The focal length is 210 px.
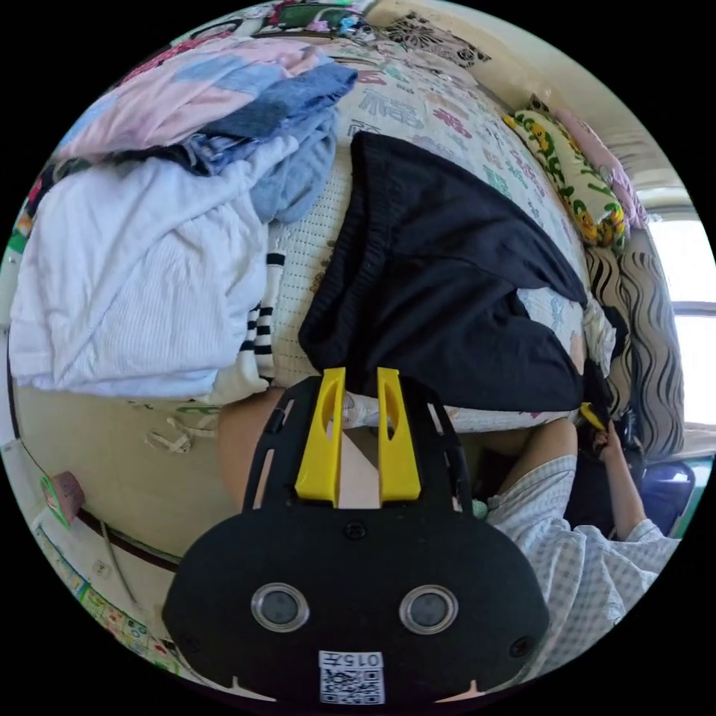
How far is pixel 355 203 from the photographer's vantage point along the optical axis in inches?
7.63

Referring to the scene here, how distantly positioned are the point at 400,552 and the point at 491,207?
455 mm

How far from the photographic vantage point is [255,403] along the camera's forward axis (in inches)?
6.27

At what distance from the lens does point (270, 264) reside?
0.161m

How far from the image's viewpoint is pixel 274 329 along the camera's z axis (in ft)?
0.554

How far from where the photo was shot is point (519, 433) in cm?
45.7

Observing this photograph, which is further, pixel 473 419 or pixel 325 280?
pixel 473 419

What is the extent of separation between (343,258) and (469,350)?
0.185m

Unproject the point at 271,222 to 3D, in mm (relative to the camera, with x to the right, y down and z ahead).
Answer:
(-91, -144, 170)

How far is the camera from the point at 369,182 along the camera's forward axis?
190 mm

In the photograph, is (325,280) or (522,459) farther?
(522,459)

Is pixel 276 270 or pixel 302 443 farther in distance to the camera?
pixel 276 270

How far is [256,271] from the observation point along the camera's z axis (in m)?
0.120

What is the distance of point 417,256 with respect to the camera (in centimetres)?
21.4

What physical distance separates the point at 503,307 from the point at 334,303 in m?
0.267

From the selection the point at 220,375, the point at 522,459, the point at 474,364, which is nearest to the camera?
the point at 220,375

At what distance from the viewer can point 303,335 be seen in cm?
17.0

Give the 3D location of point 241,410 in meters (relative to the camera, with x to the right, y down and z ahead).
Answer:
(-0.101, 0.038, 0.155)

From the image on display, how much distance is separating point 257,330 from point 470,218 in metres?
0.325

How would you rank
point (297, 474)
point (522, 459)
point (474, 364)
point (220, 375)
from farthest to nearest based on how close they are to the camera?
point (522, 459)
point (474, 364)
point (220, 375)
point (297, 474)

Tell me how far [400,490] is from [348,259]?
0.653 ft

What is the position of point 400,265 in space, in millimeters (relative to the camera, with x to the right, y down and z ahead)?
(42, -107, 208)

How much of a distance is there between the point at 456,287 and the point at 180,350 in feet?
0.866
